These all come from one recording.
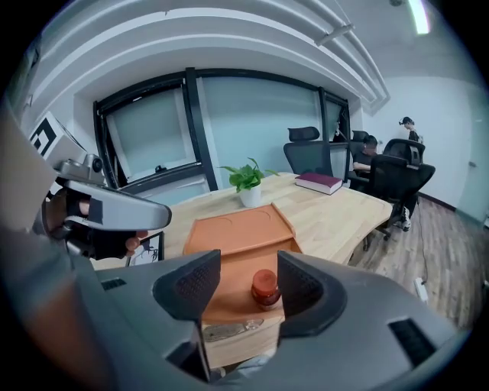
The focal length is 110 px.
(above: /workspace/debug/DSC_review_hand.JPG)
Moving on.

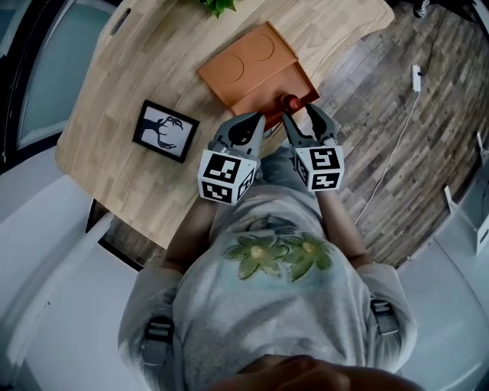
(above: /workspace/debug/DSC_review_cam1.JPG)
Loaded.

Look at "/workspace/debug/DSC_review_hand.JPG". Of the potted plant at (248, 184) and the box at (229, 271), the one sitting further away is the potted plant.
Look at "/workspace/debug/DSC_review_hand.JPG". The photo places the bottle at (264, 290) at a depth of 10.9 cm.
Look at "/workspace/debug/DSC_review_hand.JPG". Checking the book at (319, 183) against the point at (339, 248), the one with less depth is the point at (339, 248).
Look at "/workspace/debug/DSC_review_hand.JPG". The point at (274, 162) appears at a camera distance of 130.7 cm.
